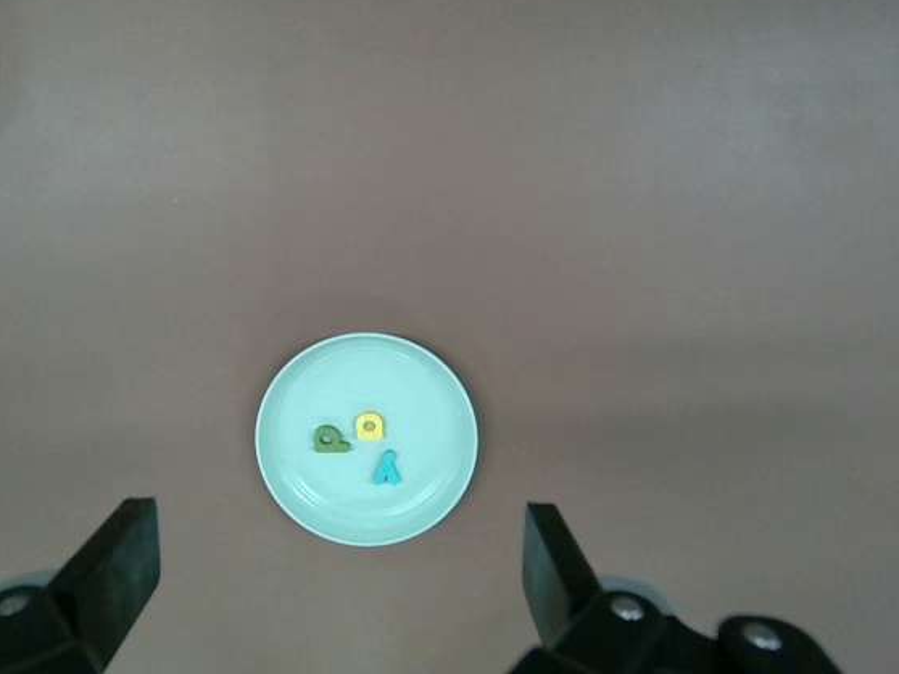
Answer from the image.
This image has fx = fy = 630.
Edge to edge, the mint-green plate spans 7.8 inches.
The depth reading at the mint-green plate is 22.5 inches.
